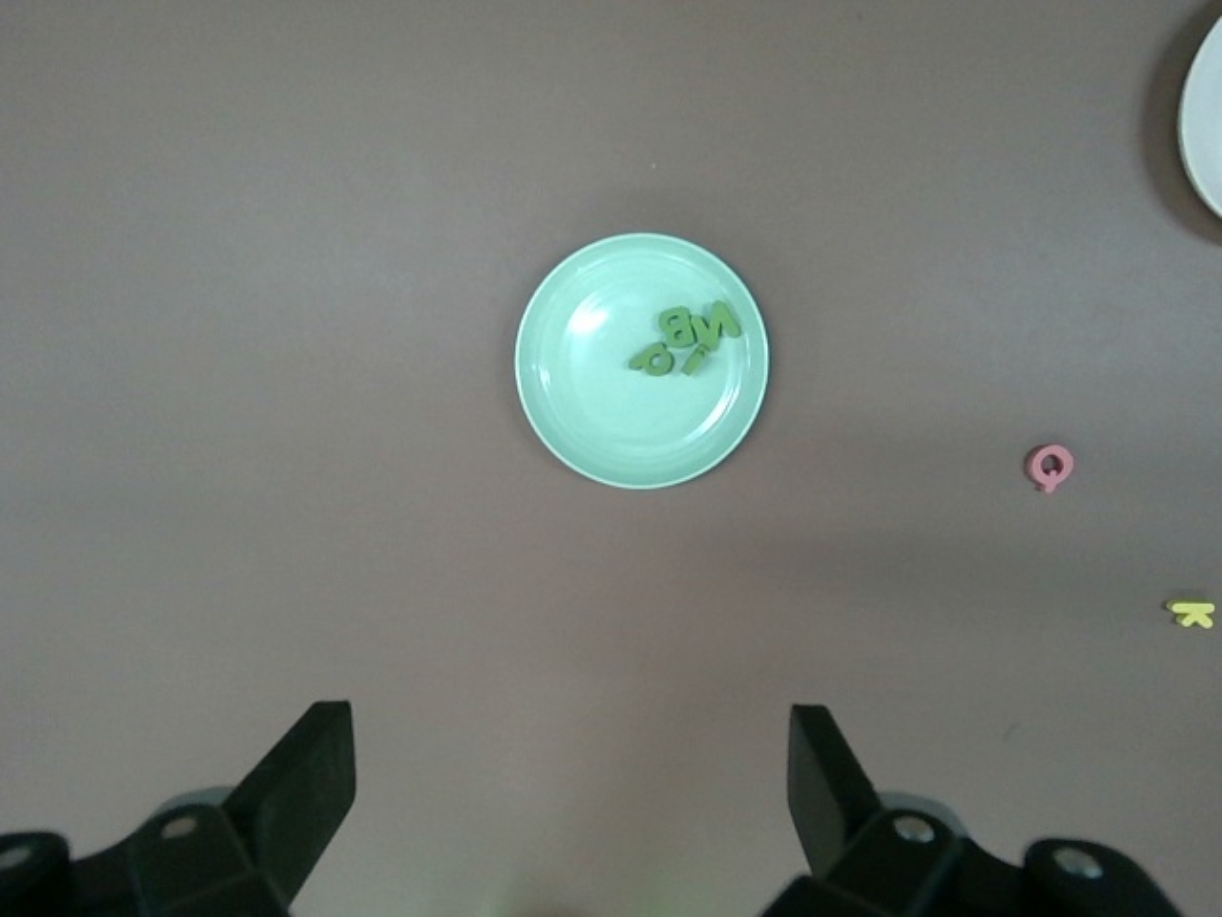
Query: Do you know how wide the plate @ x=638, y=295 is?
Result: approx. 19.9 centimetres
